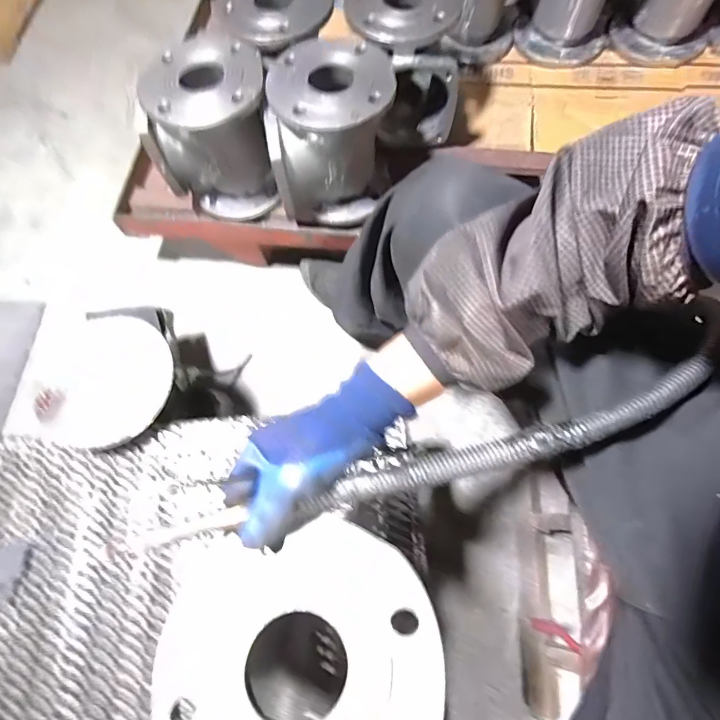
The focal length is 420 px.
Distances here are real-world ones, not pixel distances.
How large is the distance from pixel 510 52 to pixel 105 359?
959 mm

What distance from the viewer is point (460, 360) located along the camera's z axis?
0.919ft

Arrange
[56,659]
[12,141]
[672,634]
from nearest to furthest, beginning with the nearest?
1. [672,634]
2. [56,659]
3. [12,141]

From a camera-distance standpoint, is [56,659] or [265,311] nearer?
[56,659]

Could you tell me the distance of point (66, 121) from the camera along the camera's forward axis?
102.0 centimetres

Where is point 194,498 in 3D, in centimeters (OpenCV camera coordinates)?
(-19.6, 16.4, 50.3)

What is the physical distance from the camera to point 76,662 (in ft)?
1.50

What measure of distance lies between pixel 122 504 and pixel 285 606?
330mm

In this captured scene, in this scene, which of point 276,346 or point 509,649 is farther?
point 276,346

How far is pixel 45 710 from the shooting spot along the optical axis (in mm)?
440

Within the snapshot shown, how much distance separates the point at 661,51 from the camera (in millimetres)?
844

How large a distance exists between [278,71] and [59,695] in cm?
79.6

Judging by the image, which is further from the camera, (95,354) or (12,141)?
(12,141)

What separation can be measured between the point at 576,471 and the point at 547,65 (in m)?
0.89

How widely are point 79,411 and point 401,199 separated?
0.44 m

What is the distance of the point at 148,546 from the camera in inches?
19.52

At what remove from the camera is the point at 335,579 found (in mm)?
287

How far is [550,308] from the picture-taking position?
264 mm

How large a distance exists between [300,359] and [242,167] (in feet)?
1.09

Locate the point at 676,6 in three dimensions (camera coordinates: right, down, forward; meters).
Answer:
(0.585, -0.653, 0.783)

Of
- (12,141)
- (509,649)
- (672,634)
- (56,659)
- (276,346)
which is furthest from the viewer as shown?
(12,141)

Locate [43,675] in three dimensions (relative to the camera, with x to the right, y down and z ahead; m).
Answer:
(-0.339, 0.337, 0.453)

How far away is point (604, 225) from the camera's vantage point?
0.24 m
